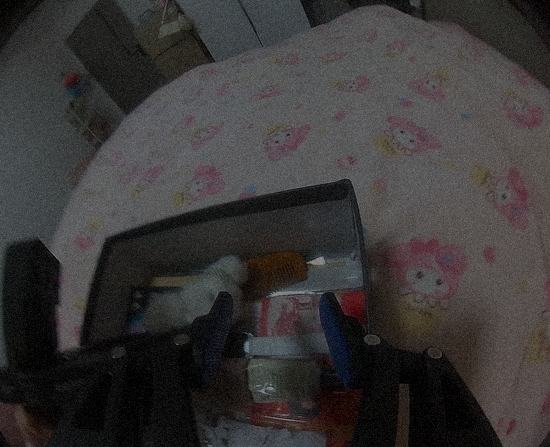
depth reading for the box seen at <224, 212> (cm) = 17.8
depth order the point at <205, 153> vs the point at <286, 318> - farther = point at <205, 153>
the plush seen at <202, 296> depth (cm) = 15.9
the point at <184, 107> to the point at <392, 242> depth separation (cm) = 41.6
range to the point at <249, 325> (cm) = 17.7
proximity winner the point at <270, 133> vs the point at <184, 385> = point at <184, 385>
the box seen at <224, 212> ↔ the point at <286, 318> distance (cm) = 10.0
